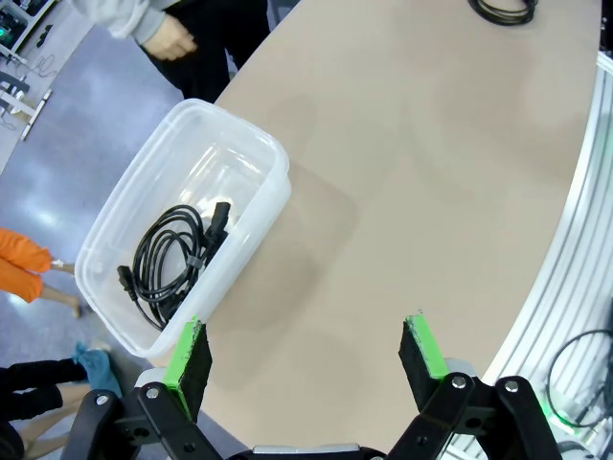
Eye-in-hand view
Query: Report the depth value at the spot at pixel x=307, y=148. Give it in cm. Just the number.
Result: 52.3
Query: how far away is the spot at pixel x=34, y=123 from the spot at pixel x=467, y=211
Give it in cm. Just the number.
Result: 326.0
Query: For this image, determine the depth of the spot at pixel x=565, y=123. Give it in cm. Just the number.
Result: 43.3
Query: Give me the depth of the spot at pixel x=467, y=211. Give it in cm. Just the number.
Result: 44.7
